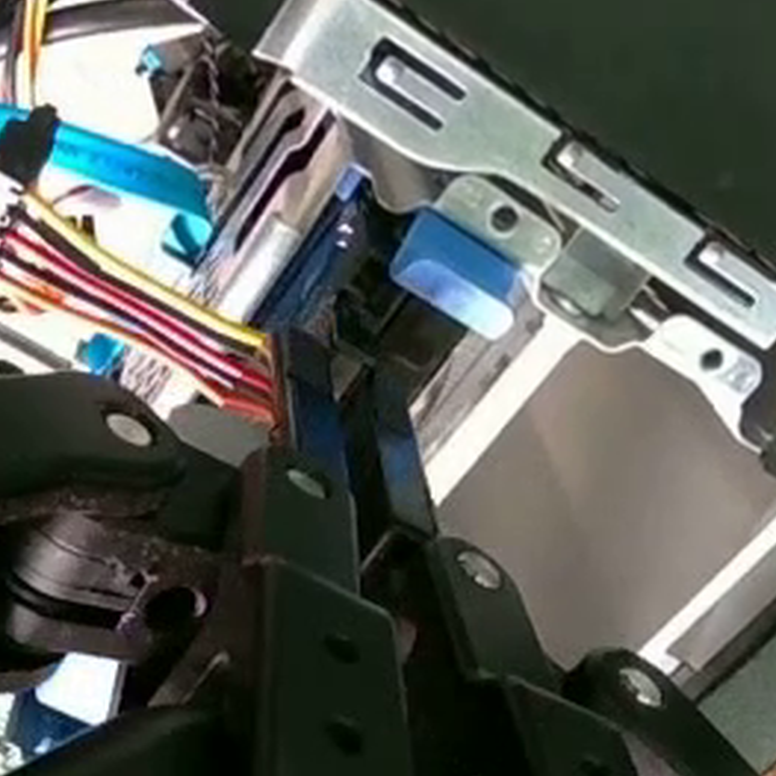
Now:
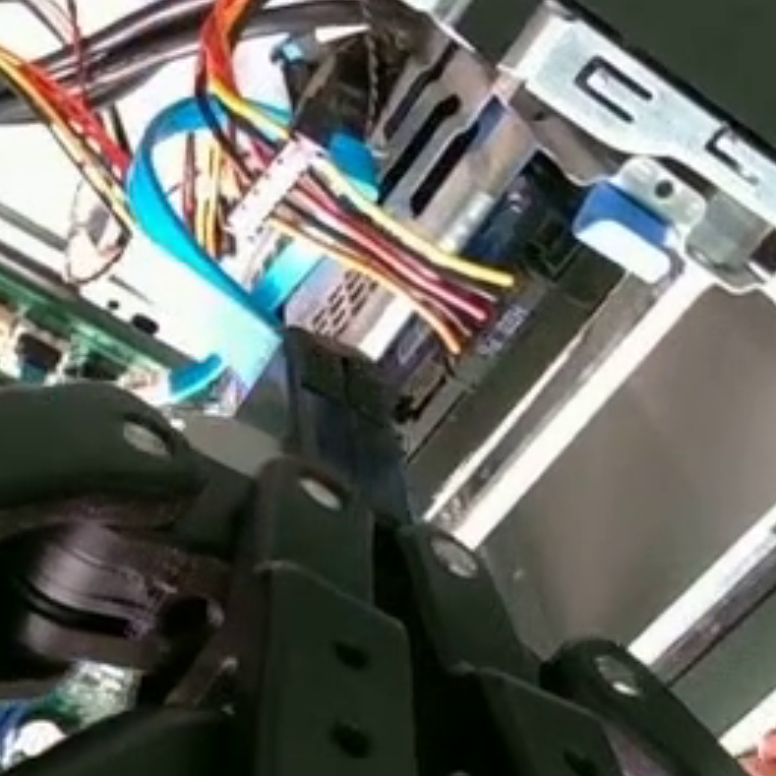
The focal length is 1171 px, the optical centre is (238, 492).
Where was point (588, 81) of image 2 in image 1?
[377, 73]
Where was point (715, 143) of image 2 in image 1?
[555, 156]
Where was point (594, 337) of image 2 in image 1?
[439, 404]
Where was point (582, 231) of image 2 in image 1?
[402, 273]
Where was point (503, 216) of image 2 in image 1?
[318, 254]
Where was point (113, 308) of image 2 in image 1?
out of view
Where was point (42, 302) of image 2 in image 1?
out of view
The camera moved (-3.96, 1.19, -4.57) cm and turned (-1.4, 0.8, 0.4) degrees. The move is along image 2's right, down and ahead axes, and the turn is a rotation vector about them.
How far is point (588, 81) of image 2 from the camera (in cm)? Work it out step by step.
Same point in image 1: (377, 73)
Lens distortion: small
With the camera's turn undone = (377, 73) rotated by (1.4, -0.8, -0.4) degrees = (359, 40)
Shift in x = 359 - 588 = -229 px
Pixels from centre = 359 - 238 = 121 px
Depth = (focal length × move right - pixels from centre × move ahead) / shift = (1171 × (-3.96) - 121 × (-4.57)) / (-229) = (-4637.16 - (-552.97)) / (-229) = -4084.19 / (-229) = 17.8 cm
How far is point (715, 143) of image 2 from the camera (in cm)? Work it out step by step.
Same point in image 1: (555, 156)
Lens distortion: small
With the camera's turn undone = (555, 156) rotated by (1.4, -0.8, -0.4) degrees = (537, 124)
Shift in x = 537 - 715 = -178 px
Pixels from centre = 537 - 238 = 299 px
Depth = (focal length × move right - pixels from centre × move ahead) / shift = (1171 × (-3.96) - 299 × (-4.57)) / (-178) = (-4637.16 - (-1366.43)) / (-178) = -3270.73 / (-178) = 18.4 cm
